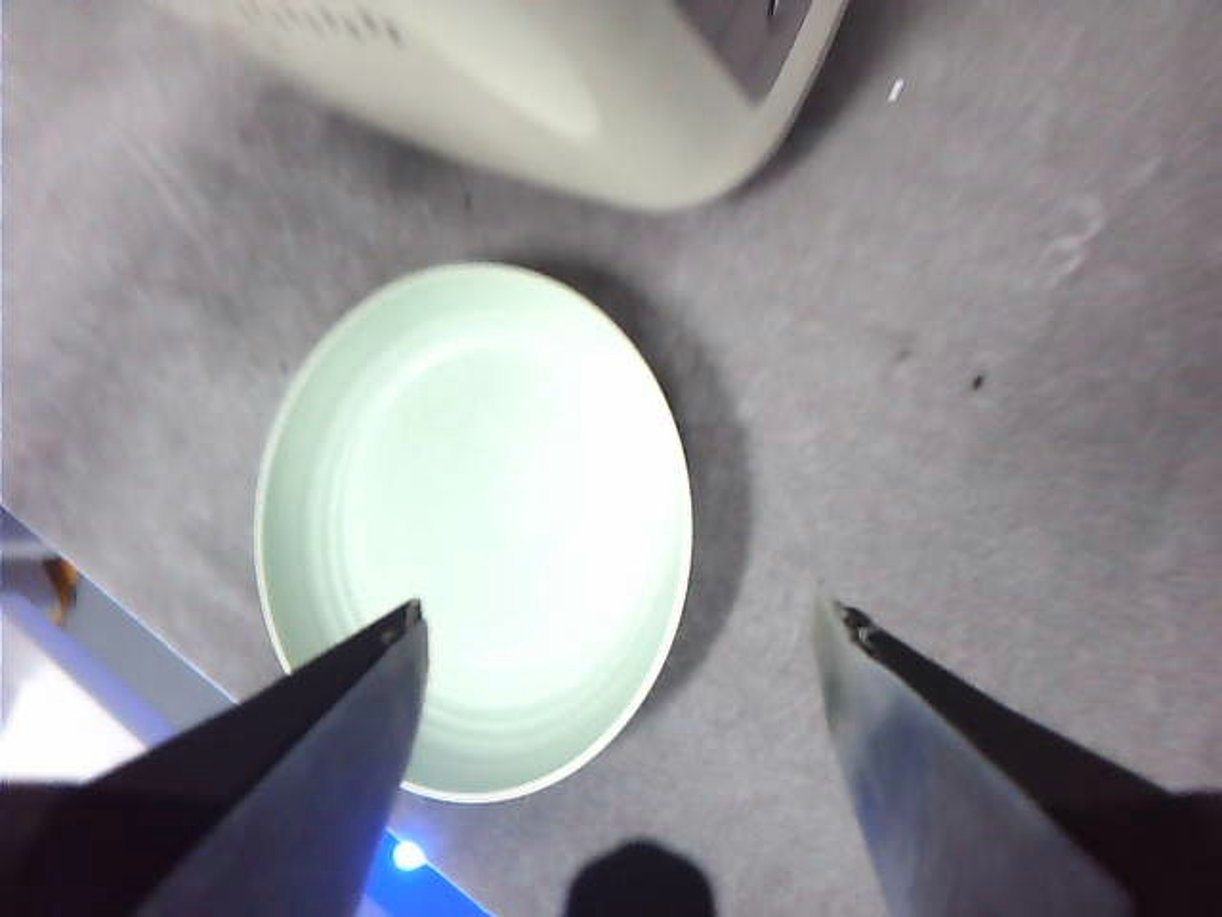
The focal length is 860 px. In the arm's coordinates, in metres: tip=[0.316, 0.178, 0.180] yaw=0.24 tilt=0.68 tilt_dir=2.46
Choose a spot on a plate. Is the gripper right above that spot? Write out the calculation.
Plate: at (480, 516)
Going straight down, the gripper lands at: (842, 607)
Offset right in the image ≈ -0.143 m
Offset up in the image ≈ 0.033 m
Image right, in the arm's axes = (cos(yaw), sin(yaw)) = (cos(0.24), sin(0.24)) = (0.971, 0.238)
Image up, in the arm's axes = (-sin(yaw), cos(yaw)) = (-0.238, 0.971)
Move = offset right × image right + offset up × image up = -0.143 × (0.971, 0.238) + 0.033 × (-0.238, 0.971) = (-0.147, -0.002) m
Target = tip + move = (0.316, 0.178) + (-0.147, -0.002) = (0.169, 0.176) m
Distance to move = √((-0.147)² + (-0.002)²) = 0.147 m
Lined up (within 0.02 m)? 0.147 ≥ 0.02, so no
